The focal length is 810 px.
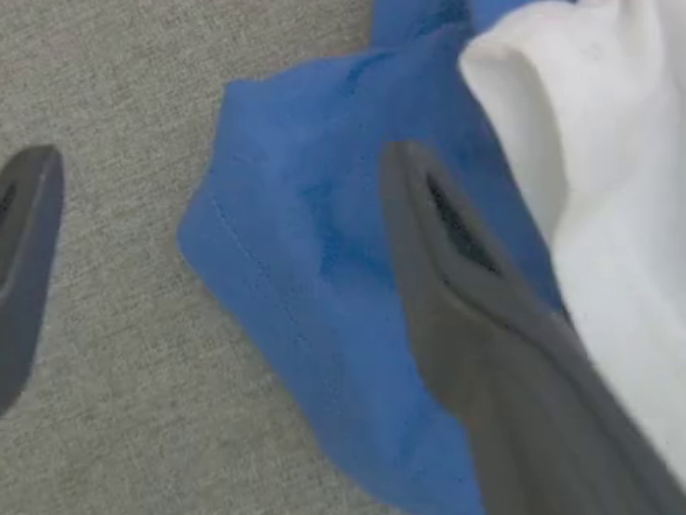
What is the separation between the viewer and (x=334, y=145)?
0.181 metres

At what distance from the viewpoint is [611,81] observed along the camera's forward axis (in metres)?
0.144

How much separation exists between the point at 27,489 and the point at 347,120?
11.7 centimetres

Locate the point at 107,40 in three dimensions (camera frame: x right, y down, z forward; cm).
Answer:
(-6.0, -5.6, 19.5)

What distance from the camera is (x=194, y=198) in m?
0.184

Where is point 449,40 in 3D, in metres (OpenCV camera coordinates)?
(0.023, -0.048, 0.178)

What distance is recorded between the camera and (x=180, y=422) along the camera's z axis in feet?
0.644

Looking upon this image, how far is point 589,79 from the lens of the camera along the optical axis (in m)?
0.142

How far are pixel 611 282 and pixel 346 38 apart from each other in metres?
0.085

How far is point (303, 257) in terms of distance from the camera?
17.9 centimetres

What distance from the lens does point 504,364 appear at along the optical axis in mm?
80

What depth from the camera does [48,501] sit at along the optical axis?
0.195m

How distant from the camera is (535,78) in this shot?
0.140 meters

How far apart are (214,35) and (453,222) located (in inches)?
4.81

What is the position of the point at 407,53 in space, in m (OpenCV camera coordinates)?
(0.014, -0.046, 0.181)

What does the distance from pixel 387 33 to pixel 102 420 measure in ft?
0.378

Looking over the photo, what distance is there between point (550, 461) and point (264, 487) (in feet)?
0.442
